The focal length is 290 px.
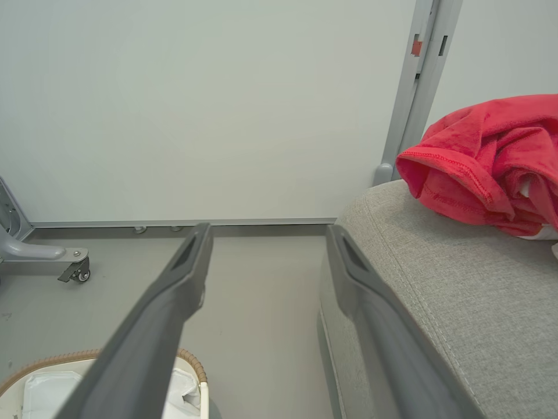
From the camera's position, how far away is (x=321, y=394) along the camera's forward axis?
0.499m

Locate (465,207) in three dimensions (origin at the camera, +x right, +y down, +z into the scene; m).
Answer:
(0.173, -0.002, 0.275)

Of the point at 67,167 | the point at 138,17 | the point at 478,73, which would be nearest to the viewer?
the point at 138,17

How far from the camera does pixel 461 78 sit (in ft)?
1.950

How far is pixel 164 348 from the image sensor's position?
68 millimetres

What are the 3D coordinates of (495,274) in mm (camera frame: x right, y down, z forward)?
(191, 57, 261)

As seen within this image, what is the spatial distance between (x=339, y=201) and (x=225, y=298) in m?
0.376

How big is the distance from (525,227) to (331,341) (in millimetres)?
286

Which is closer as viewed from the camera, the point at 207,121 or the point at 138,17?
the point at 138,17

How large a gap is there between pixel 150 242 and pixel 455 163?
2.545ft

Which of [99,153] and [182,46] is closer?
[182,46]

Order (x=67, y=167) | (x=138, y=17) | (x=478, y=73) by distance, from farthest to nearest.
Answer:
(x=67, y=167) > (x=478, y=73) > (x=138, y=17)

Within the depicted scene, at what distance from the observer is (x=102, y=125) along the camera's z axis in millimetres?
608

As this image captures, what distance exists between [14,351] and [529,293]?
2.769 feet

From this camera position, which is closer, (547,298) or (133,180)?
(547,298)

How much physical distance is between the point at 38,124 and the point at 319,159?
2.133ft

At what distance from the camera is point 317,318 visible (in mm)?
620

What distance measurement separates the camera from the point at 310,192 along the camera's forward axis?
736 mm

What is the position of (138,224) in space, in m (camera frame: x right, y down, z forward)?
(-0.394, 0.044, 0.774)

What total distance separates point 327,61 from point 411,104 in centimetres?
20.9

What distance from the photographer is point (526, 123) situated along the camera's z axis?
0.255 metres

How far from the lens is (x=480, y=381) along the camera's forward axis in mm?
205

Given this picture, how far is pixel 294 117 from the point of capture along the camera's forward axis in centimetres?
62.6
